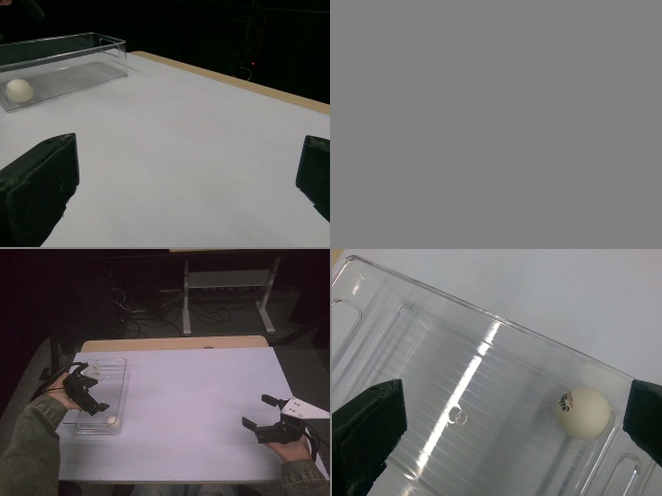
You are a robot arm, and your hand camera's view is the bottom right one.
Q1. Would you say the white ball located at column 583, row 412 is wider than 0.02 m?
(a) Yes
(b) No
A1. a

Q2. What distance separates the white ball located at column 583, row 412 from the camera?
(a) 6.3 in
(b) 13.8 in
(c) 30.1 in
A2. a

